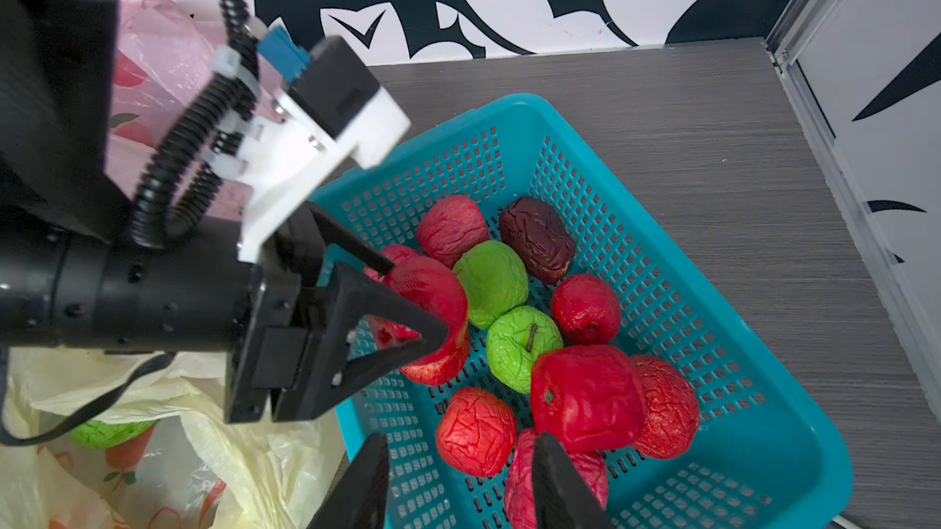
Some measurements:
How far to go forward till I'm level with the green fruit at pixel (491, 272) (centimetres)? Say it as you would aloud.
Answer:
twenty centimetres
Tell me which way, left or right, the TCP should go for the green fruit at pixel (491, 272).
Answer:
right
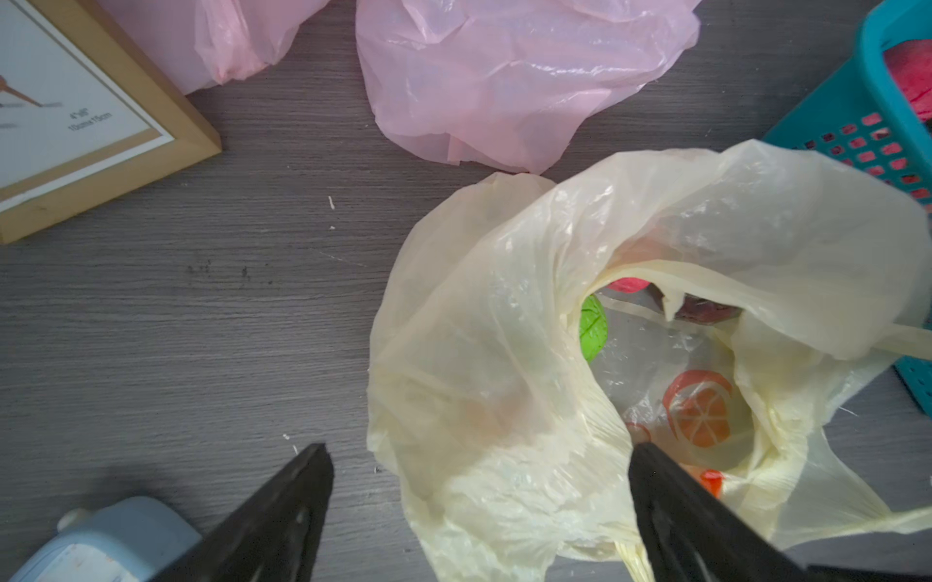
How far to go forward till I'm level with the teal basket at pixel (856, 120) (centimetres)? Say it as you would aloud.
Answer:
eighteen centimetres
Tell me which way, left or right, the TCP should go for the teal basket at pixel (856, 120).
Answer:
right
